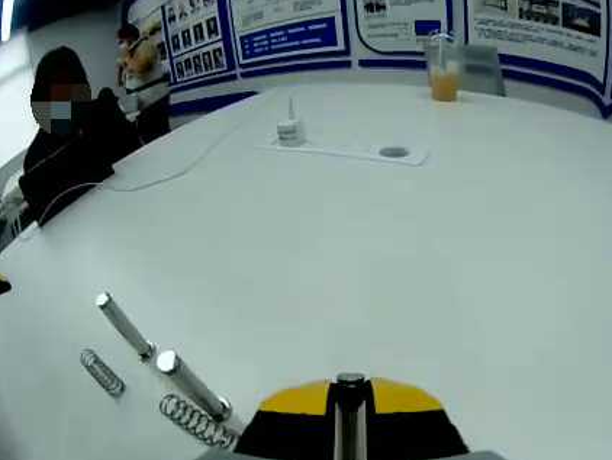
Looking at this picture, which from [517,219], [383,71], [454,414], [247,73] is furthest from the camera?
[247,73]

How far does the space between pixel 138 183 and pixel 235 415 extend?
18.81 inches

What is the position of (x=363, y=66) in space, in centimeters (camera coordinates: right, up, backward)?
(38.8, 122.8, -201.5)

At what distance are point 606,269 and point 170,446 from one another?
354 mm

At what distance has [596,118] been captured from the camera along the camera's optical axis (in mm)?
1179

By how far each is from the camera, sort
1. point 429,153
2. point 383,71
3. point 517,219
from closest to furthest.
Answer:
point 517,219, point 429,153, point 383,71

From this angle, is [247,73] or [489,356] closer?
[489,356]

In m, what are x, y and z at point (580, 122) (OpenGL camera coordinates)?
(0.679, 0.286, -0.501)

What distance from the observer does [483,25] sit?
1.344 m

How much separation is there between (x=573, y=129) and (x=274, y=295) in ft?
2.322

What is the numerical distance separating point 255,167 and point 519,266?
1.186 ft

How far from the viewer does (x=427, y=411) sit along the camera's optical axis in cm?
7.3

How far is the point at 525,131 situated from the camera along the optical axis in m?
0.446

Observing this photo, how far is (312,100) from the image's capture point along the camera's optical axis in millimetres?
791

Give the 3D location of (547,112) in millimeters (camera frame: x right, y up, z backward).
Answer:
(619, 322, -572)

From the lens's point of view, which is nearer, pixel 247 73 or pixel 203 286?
pixel 203 286

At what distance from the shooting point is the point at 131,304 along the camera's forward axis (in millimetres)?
239

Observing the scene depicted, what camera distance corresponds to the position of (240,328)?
0.662 ft

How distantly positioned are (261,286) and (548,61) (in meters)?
2.091

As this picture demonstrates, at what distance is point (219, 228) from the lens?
31.4 cm

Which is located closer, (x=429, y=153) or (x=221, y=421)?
(x=221, y=421)

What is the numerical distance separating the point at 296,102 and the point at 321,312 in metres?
0.725

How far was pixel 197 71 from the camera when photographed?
2.976 metres
